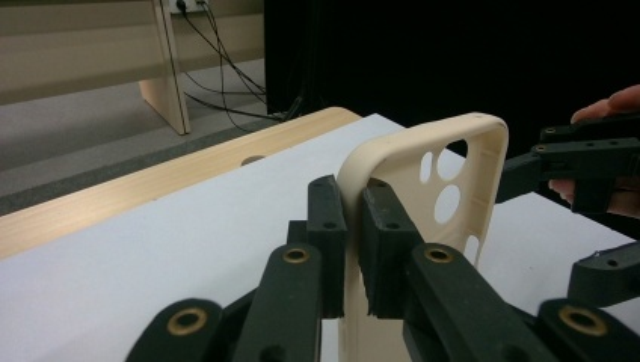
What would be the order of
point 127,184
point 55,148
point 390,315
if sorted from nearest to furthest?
point 390,315, point 127,184, point 55,148

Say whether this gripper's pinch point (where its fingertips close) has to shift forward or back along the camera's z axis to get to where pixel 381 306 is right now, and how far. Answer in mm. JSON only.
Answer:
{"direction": "back", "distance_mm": 37}

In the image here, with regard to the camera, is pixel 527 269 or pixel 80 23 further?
pixel 80 23

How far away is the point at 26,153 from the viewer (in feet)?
5.069

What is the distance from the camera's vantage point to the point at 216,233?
1.145 ft

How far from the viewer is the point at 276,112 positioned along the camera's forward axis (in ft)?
5.515

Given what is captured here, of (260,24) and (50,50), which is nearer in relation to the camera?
(50,50)

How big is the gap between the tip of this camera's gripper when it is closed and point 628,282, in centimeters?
11.8

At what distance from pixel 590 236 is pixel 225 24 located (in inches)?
64.15

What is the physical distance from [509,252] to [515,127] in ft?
2.338

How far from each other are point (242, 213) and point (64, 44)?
137.3 centimetres

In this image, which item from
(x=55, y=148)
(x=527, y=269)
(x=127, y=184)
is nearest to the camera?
(x=527, y=269)

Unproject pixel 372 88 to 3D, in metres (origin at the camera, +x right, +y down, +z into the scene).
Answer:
(0.208, -0.369, 1.296)

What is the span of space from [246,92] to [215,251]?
6.640 ft

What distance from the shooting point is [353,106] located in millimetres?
1415

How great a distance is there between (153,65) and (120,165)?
0.488 m

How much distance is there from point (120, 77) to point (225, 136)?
551mm

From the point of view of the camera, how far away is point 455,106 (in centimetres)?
105.0

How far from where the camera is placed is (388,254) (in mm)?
70

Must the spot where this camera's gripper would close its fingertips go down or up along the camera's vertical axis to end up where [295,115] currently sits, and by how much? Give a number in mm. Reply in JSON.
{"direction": "up", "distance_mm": 321}

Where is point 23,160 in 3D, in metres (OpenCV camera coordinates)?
(-1.370, -0.096, 1.503)

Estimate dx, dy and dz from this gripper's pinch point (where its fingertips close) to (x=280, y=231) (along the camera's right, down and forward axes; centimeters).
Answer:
(-5.3, 4.7, 24.5)

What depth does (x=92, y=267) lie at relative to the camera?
11.92 inches

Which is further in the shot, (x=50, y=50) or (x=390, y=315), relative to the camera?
(x=50, y=50)

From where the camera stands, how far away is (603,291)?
0.131 metres

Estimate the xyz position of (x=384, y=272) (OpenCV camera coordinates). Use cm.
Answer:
(1.4, 2.0, 7.2)

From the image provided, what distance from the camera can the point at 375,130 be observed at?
0.552m
